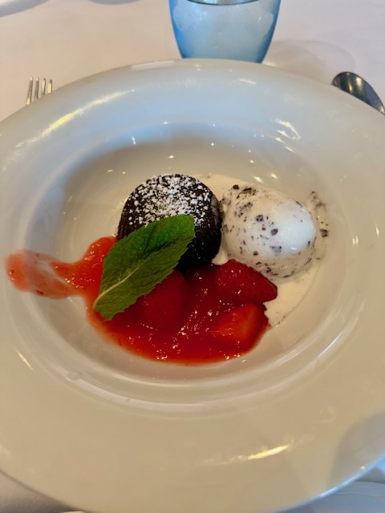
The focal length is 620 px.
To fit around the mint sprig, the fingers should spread 3.2 centimeters.
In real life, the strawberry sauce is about 14.6 centimeters long.
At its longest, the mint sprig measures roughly 7.3 centimeters.
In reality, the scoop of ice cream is 4.6 centimeters wide.
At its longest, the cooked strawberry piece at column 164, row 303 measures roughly 3.3 centimeters.
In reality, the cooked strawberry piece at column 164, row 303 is 2.3 centimeters wide.
